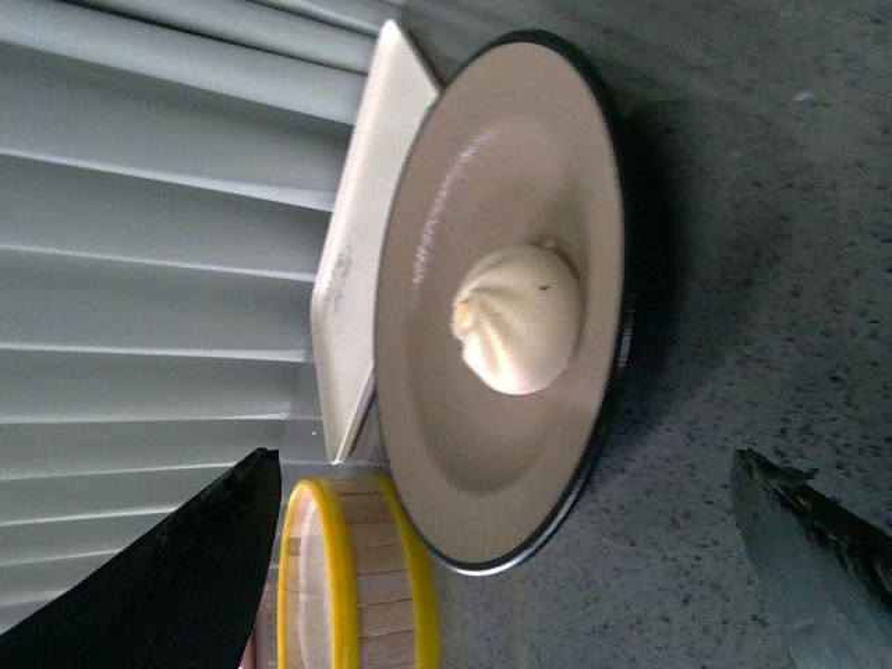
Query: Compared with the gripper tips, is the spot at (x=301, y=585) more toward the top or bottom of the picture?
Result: Bottom
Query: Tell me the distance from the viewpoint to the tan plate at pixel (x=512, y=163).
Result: Approximately 248 mm
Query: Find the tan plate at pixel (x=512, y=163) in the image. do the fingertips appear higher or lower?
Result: Lower
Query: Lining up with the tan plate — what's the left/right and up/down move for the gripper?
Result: Right 21 mm, then up 14 mm
